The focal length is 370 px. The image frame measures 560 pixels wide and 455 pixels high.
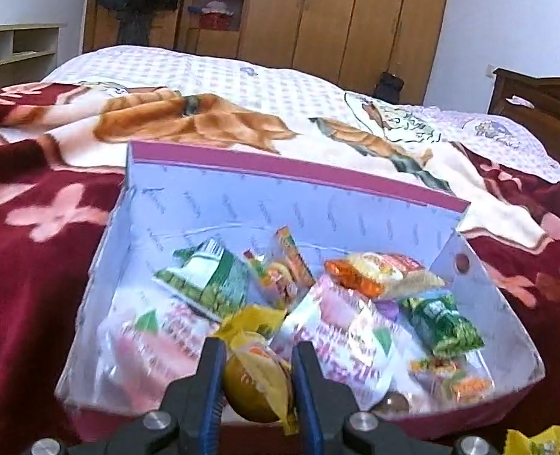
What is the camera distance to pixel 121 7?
2474mm

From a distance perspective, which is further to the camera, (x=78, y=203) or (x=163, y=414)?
(x=78, y=203)

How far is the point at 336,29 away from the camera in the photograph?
8.350 feet

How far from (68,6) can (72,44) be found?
368 mm

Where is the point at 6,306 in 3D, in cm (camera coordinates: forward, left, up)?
(17.5, 16.6, -4.6)

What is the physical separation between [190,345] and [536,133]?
6.784 ft

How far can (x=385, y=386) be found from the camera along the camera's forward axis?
183 mm

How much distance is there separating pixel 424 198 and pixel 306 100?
670mm

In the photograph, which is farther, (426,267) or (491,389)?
(426,267)

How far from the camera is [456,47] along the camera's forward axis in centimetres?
243.0

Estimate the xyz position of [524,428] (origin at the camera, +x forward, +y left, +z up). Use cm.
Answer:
(20.5, -19.2, -14.7)

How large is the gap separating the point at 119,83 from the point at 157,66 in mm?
153

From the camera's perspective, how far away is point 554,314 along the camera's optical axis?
0.938ft

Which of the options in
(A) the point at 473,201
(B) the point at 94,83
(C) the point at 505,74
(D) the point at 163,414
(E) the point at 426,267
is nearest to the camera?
(D) the point at 163,414

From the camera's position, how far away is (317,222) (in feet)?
0.93

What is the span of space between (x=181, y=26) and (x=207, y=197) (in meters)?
3.15

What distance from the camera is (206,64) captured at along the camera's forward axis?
945 millimetres

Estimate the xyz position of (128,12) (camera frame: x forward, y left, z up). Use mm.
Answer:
(2540, 1232, 1854)

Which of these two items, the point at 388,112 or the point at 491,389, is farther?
the point at 388,112

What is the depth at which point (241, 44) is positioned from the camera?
2528 mm

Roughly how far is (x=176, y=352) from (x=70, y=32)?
3.24m

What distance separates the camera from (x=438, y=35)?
2.63 m

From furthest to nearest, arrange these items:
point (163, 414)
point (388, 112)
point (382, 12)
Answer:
point (382, 12), point (388, 112), point (163, 414)
